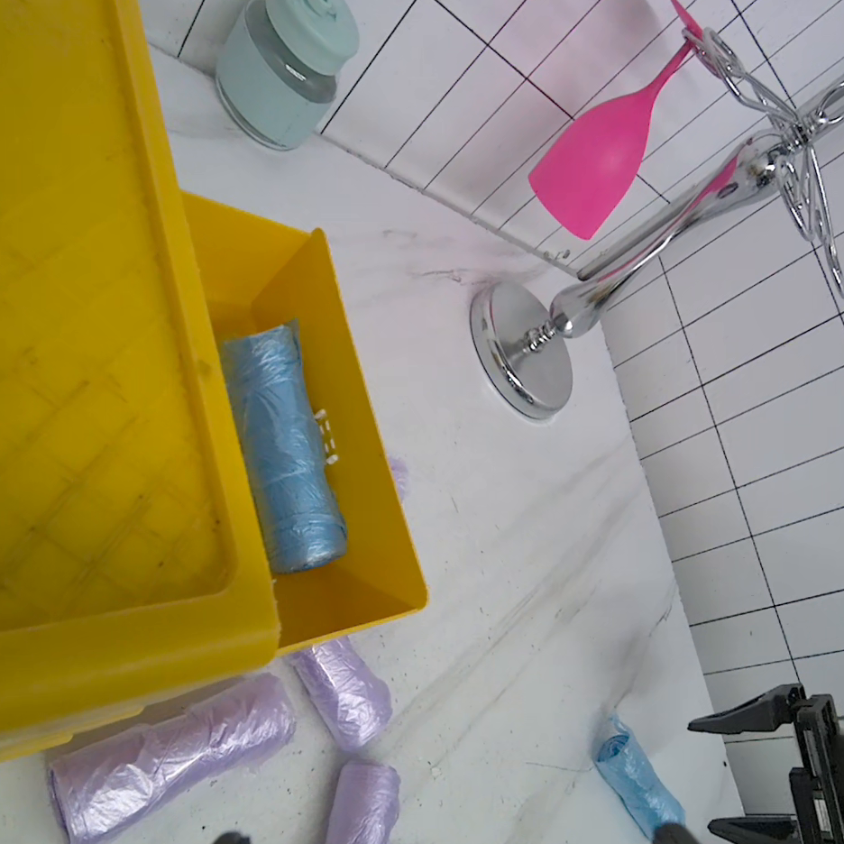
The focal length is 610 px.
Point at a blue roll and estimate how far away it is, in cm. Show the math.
Location: (303, 524)
Opposite edges: (257, 334), (312, 568)
Size in the image = √((312 - 257)² + (568 - 334)²) = 240 px
True size ≈ 10.8 cm
Depth = focal length × true size / size in the image = 610 × 10.8 / 240 = 27.4 cm
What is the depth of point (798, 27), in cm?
59.9
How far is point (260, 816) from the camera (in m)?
0.33
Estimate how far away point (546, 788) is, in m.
0.49
